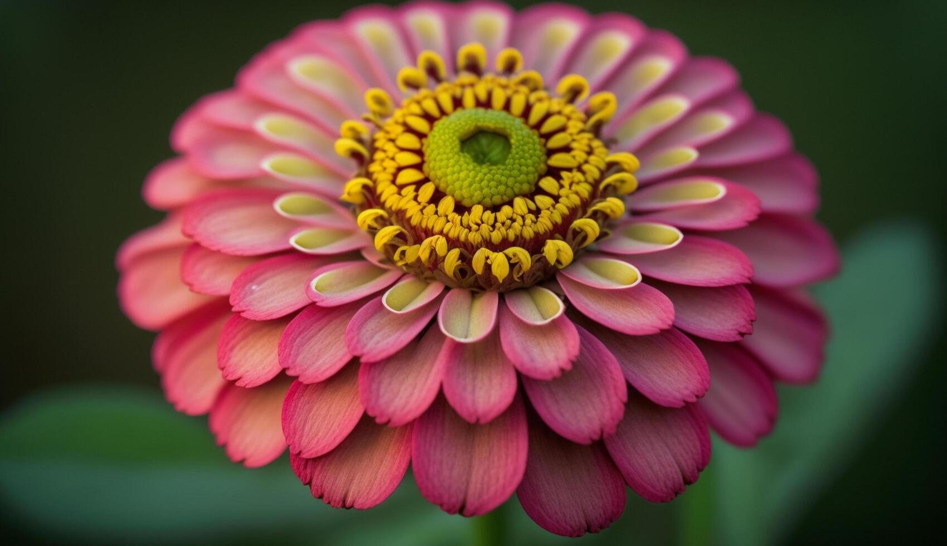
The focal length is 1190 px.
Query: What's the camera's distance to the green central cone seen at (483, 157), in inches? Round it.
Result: 5
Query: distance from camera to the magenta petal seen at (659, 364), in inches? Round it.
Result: 4
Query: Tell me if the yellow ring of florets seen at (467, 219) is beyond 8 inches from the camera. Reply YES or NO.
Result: NO
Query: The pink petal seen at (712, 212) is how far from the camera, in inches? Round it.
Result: 5
